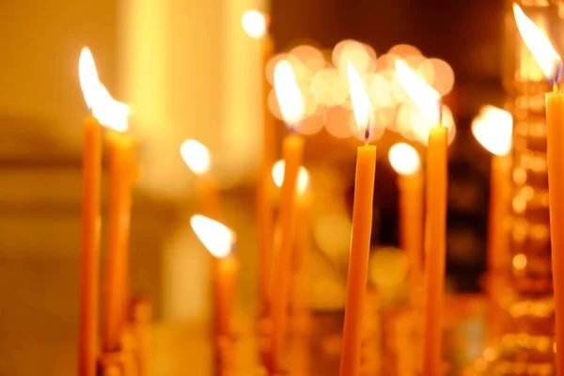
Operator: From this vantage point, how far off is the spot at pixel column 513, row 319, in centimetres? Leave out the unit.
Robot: 42.3
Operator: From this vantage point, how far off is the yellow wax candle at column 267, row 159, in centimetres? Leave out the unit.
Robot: 50.1
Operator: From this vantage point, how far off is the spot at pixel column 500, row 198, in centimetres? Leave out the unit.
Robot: 49.9
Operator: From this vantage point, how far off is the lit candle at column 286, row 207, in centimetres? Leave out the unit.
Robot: 41.8
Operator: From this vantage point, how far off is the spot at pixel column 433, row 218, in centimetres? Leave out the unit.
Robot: 36.4
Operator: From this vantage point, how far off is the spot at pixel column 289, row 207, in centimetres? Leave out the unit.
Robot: 41.9
